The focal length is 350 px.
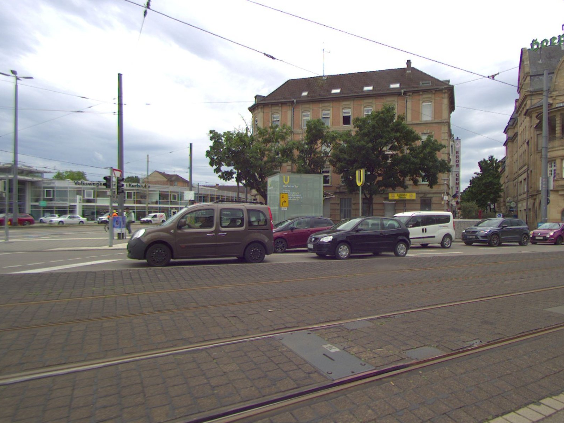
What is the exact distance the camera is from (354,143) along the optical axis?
102ft

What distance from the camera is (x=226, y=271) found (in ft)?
26.5

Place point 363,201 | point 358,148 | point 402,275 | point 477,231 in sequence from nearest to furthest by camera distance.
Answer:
point 402,275 < point 477,231 < point 358,148 < point 363,201

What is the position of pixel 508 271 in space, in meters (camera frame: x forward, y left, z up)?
(8.51, -5.68, -1.45)

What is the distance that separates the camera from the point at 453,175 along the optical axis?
46709 mm

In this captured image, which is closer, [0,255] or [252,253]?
[252,253]

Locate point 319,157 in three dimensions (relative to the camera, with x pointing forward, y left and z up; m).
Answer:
(38.78, -4.18, 5.86)

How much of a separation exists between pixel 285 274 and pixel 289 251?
5479mm

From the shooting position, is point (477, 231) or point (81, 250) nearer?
point (81, 250)

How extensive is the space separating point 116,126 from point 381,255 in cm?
1607

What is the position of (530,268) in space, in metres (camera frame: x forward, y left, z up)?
(9.33, -6.87, -1.51)

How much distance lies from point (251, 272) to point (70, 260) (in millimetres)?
5729

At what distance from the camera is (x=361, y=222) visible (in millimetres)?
12487

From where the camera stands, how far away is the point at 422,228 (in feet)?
56.0

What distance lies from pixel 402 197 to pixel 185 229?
35.0 meters

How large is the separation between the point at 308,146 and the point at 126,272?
3148 centimetres

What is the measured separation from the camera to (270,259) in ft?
35.2

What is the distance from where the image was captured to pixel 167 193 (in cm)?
7634

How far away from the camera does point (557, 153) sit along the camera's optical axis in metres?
34.1

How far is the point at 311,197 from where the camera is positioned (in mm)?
24907

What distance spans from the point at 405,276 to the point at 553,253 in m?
9.50

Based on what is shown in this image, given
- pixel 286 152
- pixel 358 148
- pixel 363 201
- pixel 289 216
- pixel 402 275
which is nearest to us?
pixel 402 275

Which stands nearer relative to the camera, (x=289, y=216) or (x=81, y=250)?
(x=81, y=250)
